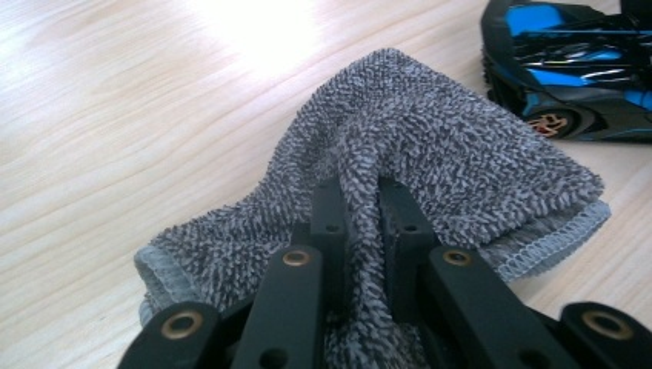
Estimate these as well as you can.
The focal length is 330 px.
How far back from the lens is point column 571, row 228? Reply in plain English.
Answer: Seen from the camera, point column 571, row 228 lies at a depth of 8.3 cm.
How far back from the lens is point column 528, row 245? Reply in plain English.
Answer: Seen from the camera, point column 528, row 245 lies at a depth of 8.3 cm.
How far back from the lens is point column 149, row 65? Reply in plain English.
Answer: Seen from the camera, point column 149, row 65 lies at a depth of 18.9 cm.
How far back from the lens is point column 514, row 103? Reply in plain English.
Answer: Seen from the camera, point column 514, row 103 lies at a depth of 14.4 cm.
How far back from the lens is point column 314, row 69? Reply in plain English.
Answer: Seen from the camera, point column 314, row 69 lies at a depth of 18.3 cm.
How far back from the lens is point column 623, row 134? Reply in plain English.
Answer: Seen from the camera, point column 623, row 134 lies at a depth of 14.8 cm.
